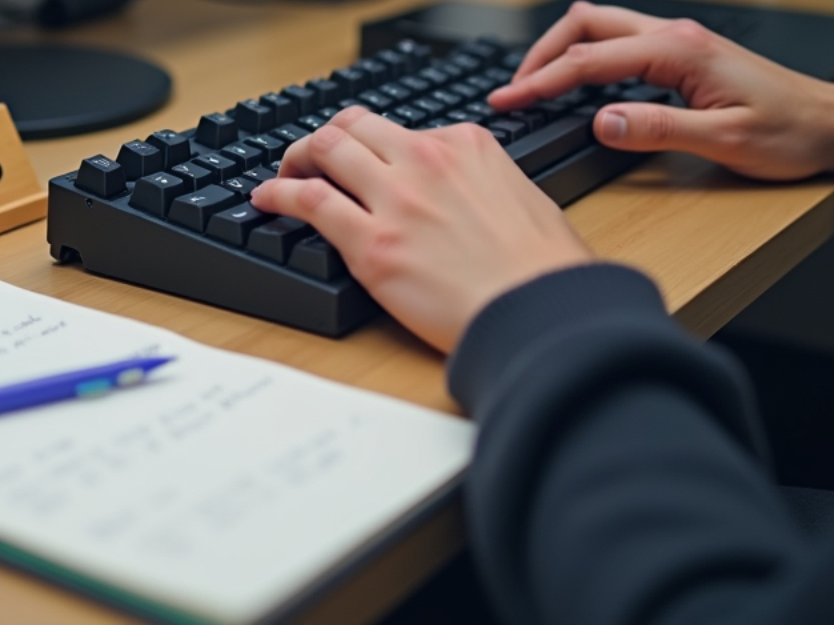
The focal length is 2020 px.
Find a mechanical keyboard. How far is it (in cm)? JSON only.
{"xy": [244, 148], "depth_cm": 75.3}
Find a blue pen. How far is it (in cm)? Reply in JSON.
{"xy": [29, 395], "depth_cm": 61.9}
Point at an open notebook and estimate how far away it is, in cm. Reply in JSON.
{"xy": [88, 467], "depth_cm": 58.9}
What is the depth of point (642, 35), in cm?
85.5
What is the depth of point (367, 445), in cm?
60.4
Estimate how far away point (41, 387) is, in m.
0.62
